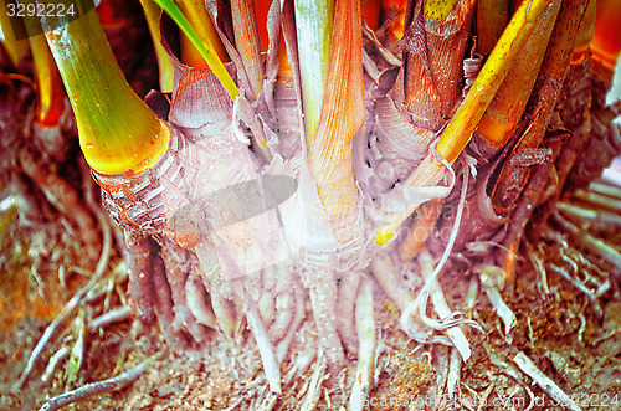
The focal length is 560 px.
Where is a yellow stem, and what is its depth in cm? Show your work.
Location: (103, 98)
Edges: (52, 0), (140, 170)
Size in pixels = sqrt((140 - 52)**2 + (170 - 0)**2) = 191 px
True size ~ 13.0 cm
Distance from the camera = focal length * true size / size in pixels = 560 * 13.0 / 191 = 38.1 cm
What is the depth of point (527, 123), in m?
0.450
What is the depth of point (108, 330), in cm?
56.1
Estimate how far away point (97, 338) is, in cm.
55.0
